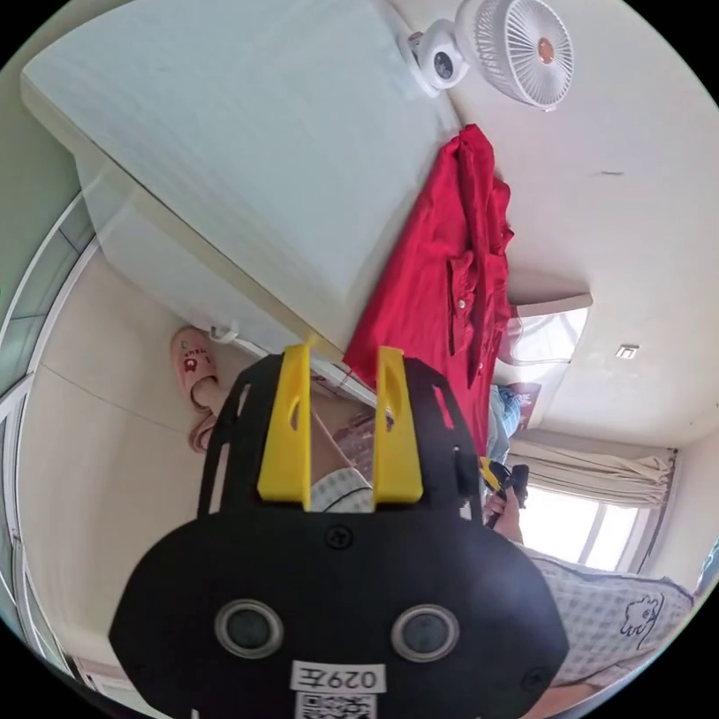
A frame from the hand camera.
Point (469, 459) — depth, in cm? 7.5 cm
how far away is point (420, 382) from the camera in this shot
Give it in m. 0.101 m
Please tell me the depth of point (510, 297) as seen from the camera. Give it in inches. 30.6 in
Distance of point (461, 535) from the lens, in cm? 4.8 cm
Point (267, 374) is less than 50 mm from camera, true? no
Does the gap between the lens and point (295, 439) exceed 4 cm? yes
